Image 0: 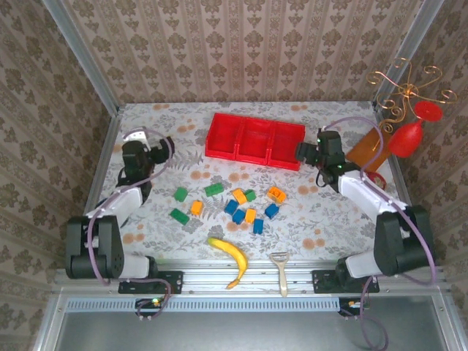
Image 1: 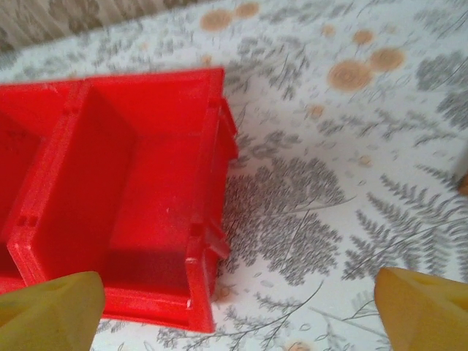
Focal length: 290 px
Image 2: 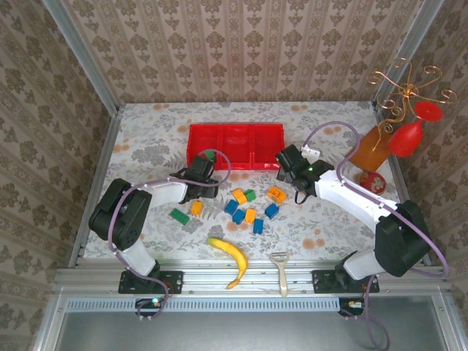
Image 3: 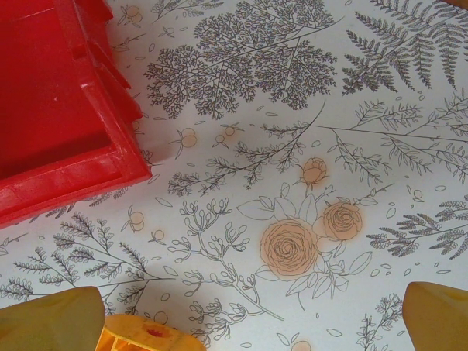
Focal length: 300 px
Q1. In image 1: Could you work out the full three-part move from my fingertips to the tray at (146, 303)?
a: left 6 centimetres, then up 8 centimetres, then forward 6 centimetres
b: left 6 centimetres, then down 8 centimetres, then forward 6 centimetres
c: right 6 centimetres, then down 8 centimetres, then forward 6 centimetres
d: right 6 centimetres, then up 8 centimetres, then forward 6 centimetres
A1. b

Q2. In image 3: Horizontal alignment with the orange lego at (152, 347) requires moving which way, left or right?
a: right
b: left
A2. b

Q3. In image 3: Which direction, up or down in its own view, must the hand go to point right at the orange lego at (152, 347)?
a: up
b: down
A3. b

